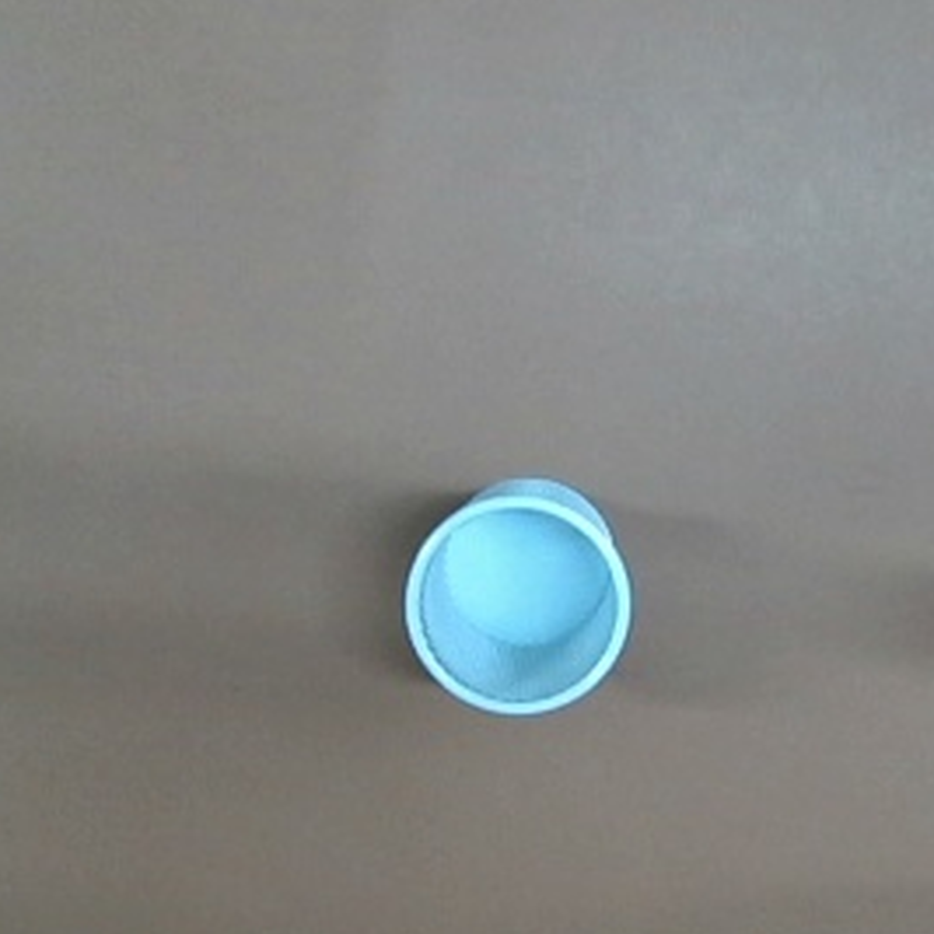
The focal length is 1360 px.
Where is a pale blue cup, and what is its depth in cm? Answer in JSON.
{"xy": [515, 592], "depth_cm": 63.1}
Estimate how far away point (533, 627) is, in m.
0.63
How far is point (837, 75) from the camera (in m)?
0.61
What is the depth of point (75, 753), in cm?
64.9
